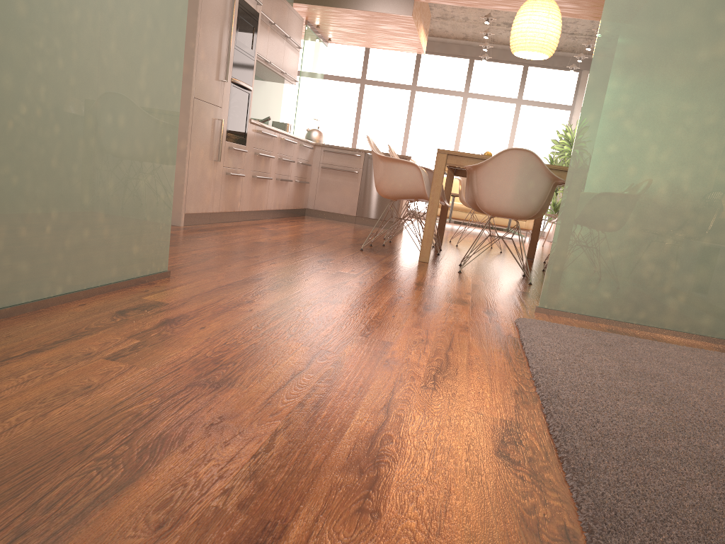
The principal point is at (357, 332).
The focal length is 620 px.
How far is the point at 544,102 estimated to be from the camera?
11.8 metres

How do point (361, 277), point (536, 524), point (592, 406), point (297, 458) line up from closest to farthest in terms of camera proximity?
point (536, 524) < point (297, 458) < point (592, 406) < point (361, 277)

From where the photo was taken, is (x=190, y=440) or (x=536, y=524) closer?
(x=536, y=524)

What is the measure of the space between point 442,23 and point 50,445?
11.5 m

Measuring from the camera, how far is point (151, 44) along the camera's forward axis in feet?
7.08

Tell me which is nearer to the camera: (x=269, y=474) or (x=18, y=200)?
(x=269, y=474)

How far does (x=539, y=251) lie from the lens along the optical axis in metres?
7.82

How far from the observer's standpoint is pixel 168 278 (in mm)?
2577

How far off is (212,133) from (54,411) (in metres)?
4.01

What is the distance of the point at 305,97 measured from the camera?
9498 millimetres

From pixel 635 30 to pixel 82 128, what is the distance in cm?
239

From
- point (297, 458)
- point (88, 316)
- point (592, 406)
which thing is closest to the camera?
point (297, 458)

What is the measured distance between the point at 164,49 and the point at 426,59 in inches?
428

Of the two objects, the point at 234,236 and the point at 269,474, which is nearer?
the point at 269,474

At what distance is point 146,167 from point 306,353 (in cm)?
103

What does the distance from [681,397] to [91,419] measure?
160cm

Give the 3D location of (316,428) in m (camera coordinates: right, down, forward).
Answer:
(-0.08, 0.19, 1.27)

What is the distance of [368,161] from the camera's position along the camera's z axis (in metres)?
7.63

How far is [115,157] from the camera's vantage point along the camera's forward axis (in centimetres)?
207

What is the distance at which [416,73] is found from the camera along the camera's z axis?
12.1 meters

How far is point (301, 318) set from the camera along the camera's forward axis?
87.3 inches

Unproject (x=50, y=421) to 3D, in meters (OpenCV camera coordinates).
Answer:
(-0.55, 0.16, 1.12)

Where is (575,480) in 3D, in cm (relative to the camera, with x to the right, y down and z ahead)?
(41, 28, 117)
